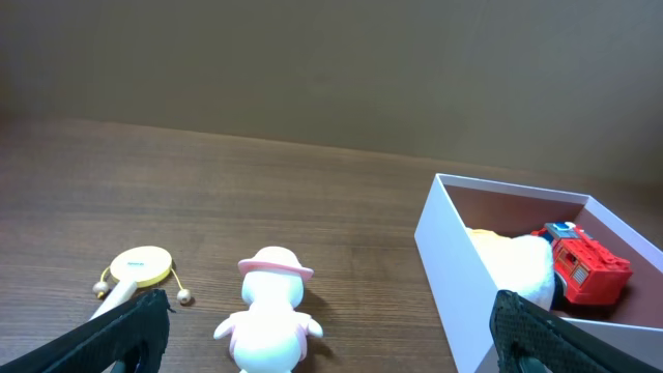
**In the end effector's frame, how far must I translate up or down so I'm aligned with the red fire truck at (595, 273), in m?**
The gripper should go 0.135 meters down.

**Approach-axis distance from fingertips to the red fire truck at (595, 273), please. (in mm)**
Around 172 millimeters forward.

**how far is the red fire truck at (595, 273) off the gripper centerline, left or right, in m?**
I'd say 0.244 meters to the right.

